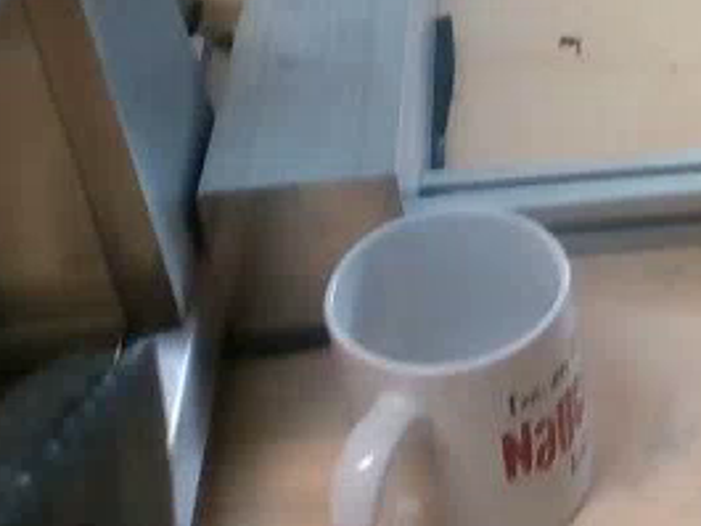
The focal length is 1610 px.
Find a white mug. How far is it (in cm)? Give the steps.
Location: (448, 300)
Opposite edges: (355, 410), (582, 404)
Span in the image = √((582 − 355)² + (410 − 404)²) = 227 px
Physical span ≈ 7.8 cm
Distance = focal length × physical span ÷ span in the image = 1610 × 7.8 ÷ 227 = 55.3 cm
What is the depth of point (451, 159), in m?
0.753
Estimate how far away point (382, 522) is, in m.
0.536
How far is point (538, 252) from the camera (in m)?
0.555
